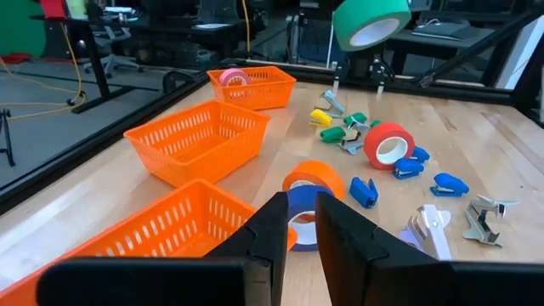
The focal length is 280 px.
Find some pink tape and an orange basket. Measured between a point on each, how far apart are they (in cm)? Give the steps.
Pink tape: at (233, 76), depth ≈ 55.3 cm
Orange basket: at (265, 94), depth ≈ 52.4 cm
Offset across the image ≈ 7.8 cm
Depth offset = 55.3 − 52.4 = 2.9 cm
Total distance = √(offset across the image² + depth offset²) = √(7.8² + 2.9²) = 8.3 cm
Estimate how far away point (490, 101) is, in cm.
63.7
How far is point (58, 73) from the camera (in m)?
3.370
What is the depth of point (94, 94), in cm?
283.4
